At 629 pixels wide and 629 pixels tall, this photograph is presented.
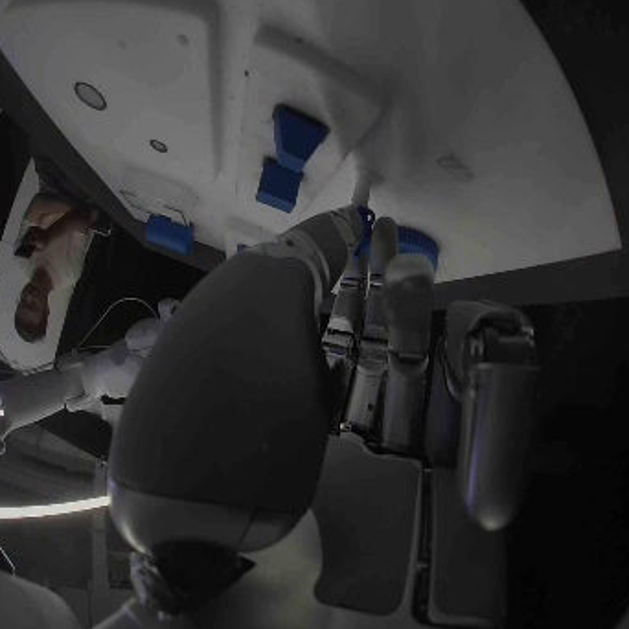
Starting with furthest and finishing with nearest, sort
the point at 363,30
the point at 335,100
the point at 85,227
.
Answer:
the point at 85,227 > the point at 335,100 > the point at 363,30

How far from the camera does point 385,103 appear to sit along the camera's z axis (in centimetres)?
8.4

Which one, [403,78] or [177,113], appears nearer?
[403,78]

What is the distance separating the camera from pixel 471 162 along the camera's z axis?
95 millimetres

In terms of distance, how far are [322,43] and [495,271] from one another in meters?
0.195

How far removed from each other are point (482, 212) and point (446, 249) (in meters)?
0.054

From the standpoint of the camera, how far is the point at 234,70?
8.0cm

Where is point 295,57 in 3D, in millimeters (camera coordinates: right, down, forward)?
(-5, -70, 66)

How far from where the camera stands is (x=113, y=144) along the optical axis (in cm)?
12.4

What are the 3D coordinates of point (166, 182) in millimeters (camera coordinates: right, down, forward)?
(-131, -93, 183)

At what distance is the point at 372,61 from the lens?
0.068m

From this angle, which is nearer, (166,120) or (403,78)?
(403,78)

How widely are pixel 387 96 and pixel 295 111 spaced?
38 millimetres

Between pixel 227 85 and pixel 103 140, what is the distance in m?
0.119

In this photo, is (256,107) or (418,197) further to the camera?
(418,197)

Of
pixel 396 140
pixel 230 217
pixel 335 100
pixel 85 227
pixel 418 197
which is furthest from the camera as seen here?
pixel 85 227

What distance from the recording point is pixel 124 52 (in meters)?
0.059

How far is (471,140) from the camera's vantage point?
8.4 centimetres

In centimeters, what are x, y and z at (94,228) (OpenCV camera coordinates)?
(-128.7, -38.0, 106.1)

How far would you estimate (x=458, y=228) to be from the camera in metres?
0.148

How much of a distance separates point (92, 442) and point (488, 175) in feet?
6.366

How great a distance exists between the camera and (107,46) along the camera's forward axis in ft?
0.181
